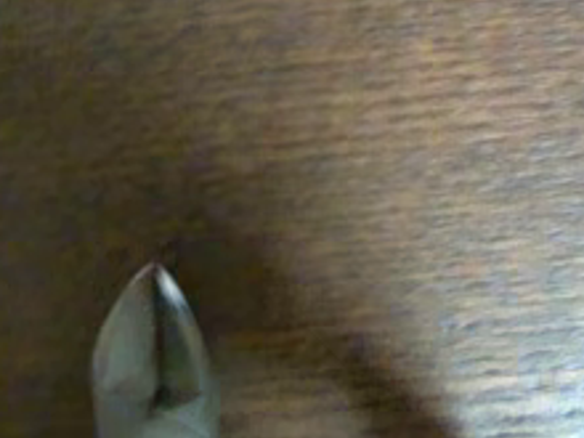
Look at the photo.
The camera is separated from pixel (x=335, y=30) by 3.6 inches.
In the real scene, pixel (x=211, y=412) and pixel (x=351, y=80) are separated by 1.5 inches, point to point.
The Euclidean distance from pixel (x=335, y=30) to pixel (x=213, y=423) measures 1.7 inches.
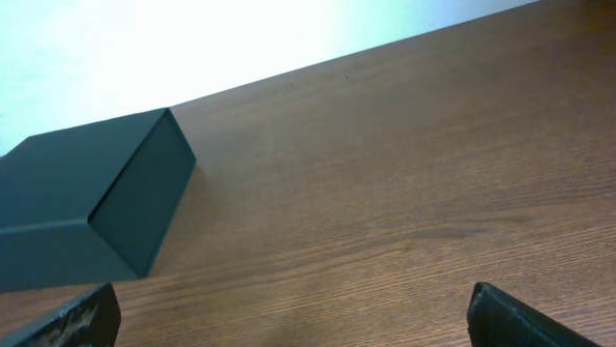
The camera is separated from pixel (x=397, y=244) by 11.0 inches.
In the real scene, pixel (x=123, y=8) and pixel (x=268, y=71) are separated by 9.5 inches, point to point.
The Euclidean distance from pixel (x=40, y=299) to pixel (x=63, y=211) measures 5.0 inches.
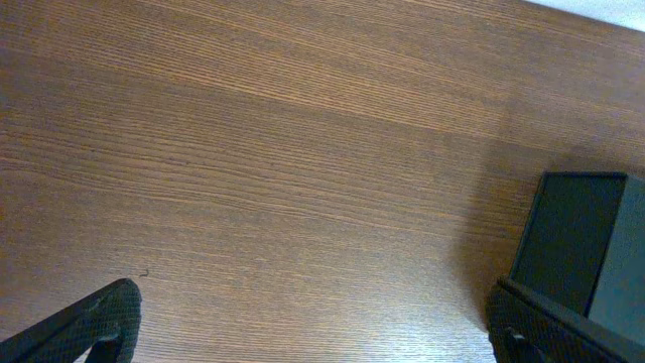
The camera is separated from pixel (x=45, y=23) by 10.8 inches.
In the real scene, pixel (x=354, y=162) and pixel (x=578, y=245) are separated by 8.2 inches, point to point.
The Euclidean distance from pixel (x=287, y=293) to pixel (x=274, y=186) measures 4.0 inches.
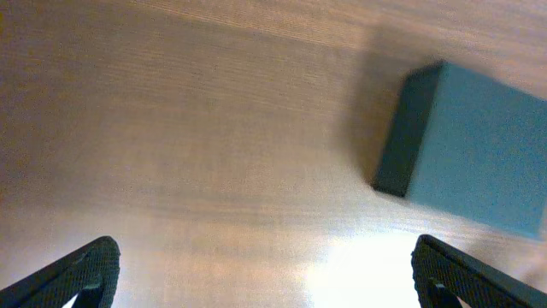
The camera is separated from pixel (x=467, y=190) by 13.9 inches.
In the real scene, pixel (x=155, y=38) and pixel (x=272, y=213) are separated by 11.5 inches, point to point.
The Euclidean distance from pixel (x=460, y=239) to pixel (x=131, y=133) measures 21.0 inches.
